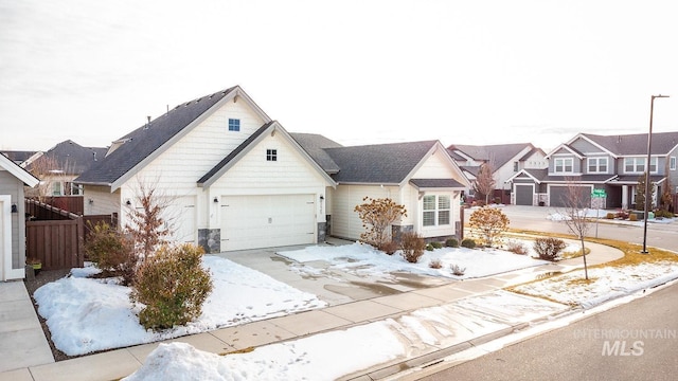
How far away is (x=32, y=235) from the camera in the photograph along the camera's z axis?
14633mm

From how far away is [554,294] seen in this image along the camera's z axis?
1327cm

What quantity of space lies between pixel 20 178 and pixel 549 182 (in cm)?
4924

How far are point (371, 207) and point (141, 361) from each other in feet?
43.9

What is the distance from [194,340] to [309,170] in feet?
43.7

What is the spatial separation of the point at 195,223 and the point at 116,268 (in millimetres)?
6116

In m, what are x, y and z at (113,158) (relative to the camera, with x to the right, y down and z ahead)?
(-11.00, -1.58, 22.17)

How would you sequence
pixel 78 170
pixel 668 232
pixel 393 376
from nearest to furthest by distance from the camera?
pixel 393 376, pixel 668 232, pixel 78 170

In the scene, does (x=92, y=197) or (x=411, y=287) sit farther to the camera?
(x=92, y=197)

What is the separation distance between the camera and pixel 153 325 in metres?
9.36

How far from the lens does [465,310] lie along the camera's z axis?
11.5 metres

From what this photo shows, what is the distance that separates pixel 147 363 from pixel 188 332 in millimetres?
2735

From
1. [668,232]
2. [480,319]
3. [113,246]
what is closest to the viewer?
[480,319]

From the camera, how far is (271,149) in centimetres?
2038

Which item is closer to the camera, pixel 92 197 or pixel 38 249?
pixel 38 249

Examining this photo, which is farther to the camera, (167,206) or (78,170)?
(78,170)

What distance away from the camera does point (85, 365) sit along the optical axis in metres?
7.79

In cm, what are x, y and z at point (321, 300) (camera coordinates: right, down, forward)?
(-47, 293, 1215)

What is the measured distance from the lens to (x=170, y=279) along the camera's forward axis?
30.9 feet

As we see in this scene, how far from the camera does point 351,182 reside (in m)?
23.2

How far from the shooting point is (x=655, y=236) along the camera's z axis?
28.1 metres

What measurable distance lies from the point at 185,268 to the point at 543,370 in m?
7.28

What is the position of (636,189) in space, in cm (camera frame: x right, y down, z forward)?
(2836, -5, 4331)
